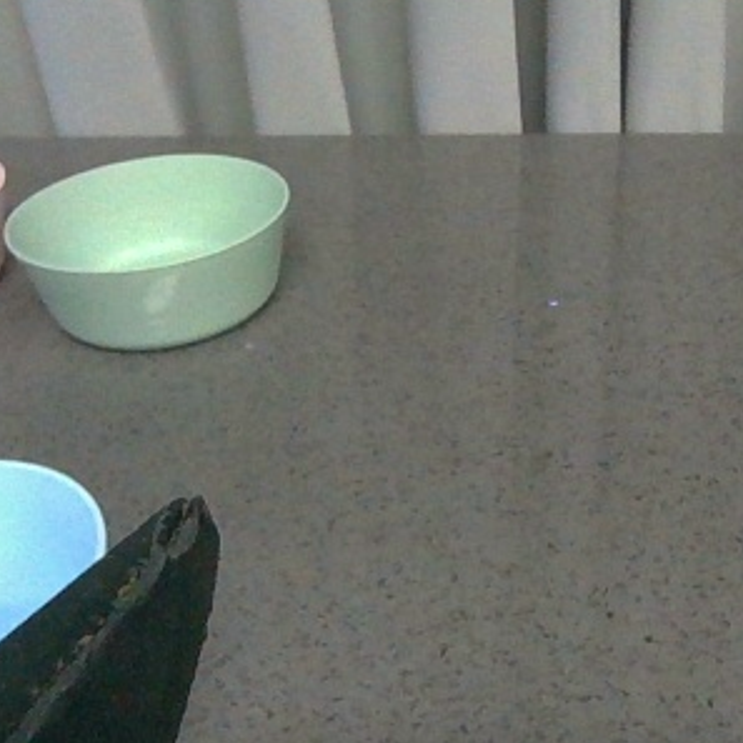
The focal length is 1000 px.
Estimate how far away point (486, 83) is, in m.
0.627
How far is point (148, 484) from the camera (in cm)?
34.5
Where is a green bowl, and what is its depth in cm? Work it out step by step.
Pixel: (188, 283)
Edges: (13, 252), (281, 252)
Apparent span = 281 - 13 = 268 px
Physical span ≈ 11.0 cm
Distance = focal length × physical span / apparent span = 1000 × 11.0 / 268 = 41.0 cm
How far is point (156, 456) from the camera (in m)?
0.357
